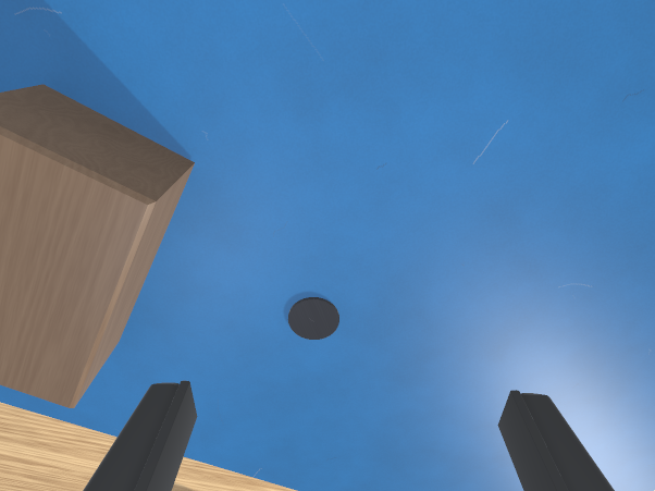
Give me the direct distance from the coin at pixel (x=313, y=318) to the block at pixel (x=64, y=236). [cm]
10.2
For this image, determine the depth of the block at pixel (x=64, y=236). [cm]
12.0
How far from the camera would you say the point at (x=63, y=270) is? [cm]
12.6
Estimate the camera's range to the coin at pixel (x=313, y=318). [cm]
18.4
